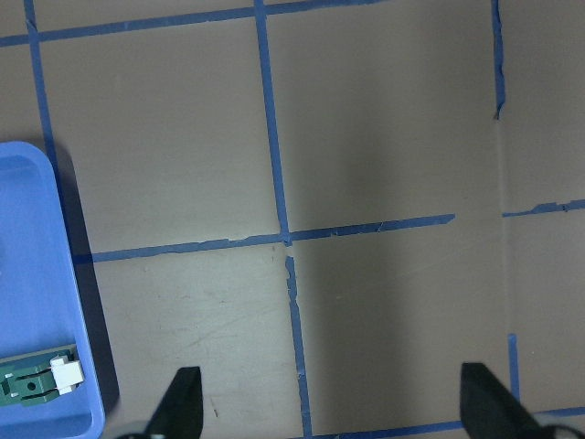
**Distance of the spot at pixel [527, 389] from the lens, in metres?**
Around 0.482 meters.

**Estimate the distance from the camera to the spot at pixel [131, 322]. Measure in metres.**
Around 0.476 meters.

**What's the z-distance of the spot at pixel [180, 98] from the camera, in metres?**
Around 0.450 meters.

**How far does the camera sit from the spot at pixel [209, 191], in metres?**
Around 0.460 meters.

